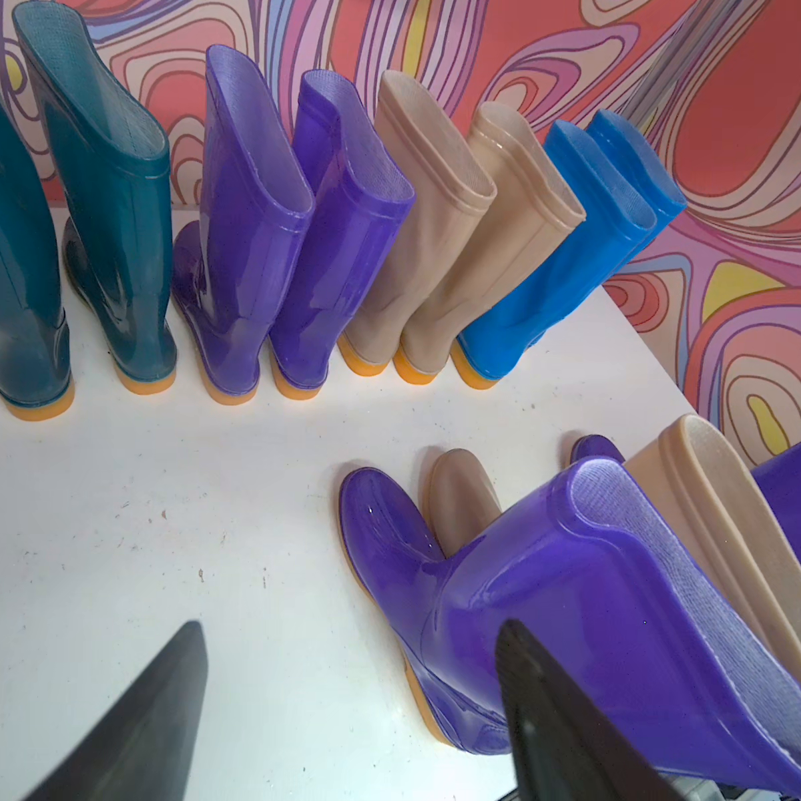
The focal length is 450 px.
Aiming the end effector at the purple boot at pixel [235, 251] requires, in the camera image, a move up.
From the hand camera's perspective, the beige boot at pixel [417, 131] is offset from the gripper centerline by 10.2 cm up.
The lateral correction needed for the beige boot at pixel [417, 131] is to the right.
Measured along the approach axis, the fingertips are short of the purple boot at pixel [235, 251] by 26.2 cm.
